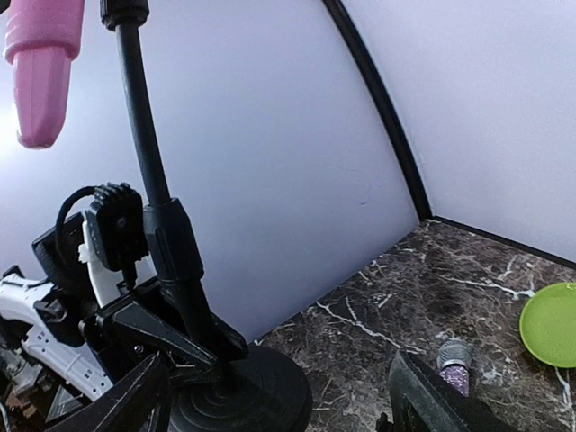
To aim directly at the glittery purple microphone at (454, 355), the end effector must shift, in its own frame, down.
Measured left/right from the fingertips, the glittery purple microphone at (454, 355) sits 23 cm to the right.
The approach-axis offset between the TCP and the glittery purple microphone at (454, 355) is 16 cm.
